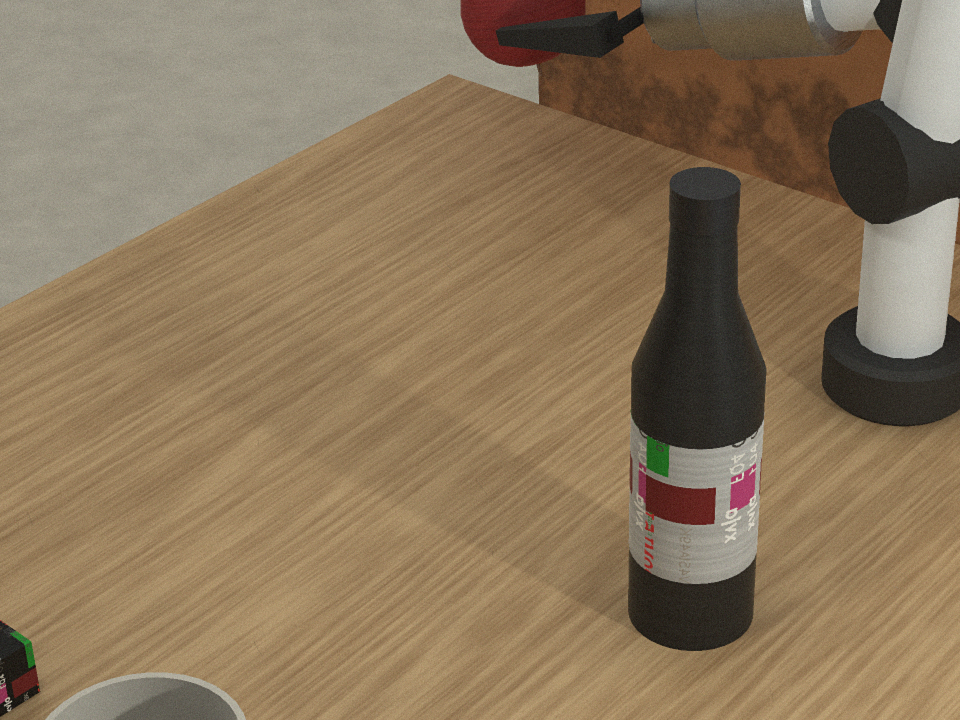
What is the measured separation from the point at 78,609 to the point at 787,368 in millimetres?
420

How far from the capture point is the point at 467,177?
4.649ft

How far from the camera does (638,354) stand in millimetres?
955

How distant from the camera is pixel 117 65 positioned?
3.53 metres

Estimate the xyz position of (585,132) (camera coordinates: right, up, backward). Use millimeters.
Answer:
(72, 155, -1468)

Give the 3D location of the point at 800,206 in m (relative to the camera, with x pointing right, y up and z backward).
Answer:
(0.204, 0.098, -1.372)

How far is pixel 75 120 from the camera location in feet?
11.01

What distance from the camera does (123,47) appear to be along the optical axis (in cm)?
358.8

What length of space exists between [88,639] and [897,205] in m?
0.45

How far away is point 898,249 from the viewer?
111.9cm

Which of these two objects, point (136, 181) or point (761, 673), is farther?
point (136, 181)

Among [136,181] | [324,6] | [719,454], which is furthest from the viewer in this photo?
[324,6]

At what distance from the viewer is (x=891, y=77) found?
3.530ft

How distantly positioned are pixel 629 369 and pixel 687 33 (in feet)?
0.73

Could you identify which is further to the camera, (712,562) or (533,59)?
(533,59)

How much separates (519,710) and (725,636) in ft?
0.35

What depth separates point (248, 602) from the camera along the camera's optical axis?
41.21 inches

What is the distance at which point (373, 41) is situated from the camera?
3.58 m

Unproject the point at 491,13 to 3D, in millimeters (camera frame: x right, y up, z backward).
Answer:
(7, 220, -1368)

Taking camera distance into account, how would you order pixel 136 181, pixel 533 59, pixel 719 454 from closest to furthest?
pixel 719 454, pixel 533 59, pixel 136 181

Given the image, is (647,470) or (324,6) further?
(324,6)

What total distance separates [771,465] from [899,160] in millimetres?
175

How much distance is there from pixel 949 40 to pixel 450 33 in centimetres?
260.4
